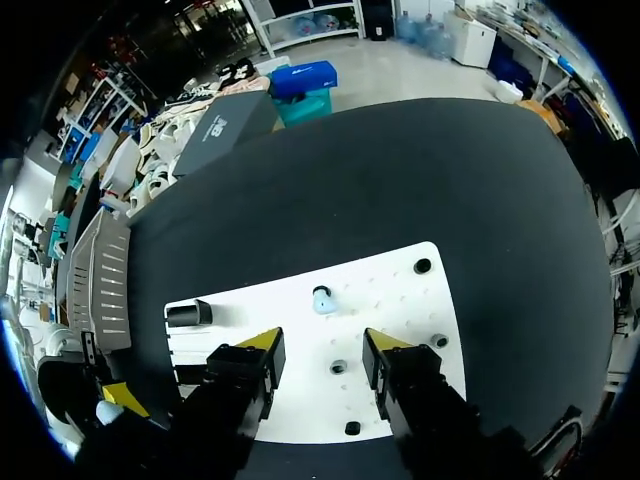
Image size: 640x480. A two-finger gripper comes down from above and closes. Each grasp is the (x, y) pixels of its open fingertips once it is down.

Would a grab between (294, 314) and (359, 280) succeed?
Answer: Yes

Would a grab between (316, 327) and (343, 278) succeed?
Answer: Yes

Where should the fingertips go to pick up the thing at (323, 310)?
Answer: [[310, 317], [345, 289]]

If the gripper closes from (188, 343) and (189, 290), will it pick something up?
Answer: Yes

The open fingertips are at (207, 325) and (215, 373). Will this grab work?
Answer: No

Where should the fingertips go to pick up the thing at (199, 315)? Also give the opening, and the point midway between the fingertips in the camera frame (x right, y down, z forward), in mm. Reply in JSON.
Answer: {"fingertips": [[195, 295], [200, 336]], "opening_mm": 43, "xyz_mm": [-126, 65, 176]}

